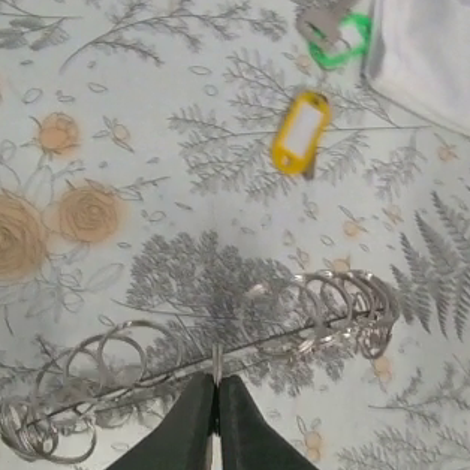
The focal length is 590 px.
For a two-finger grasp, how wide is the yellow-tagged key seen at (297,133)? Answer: 2.4 cm
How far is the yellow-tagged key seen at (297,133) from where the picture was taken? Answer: 31.6 cm
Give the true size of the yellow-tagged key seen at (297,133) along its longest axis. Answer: 5.1 cm
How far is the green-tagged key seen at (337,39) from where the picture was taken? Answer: 33.2 cm
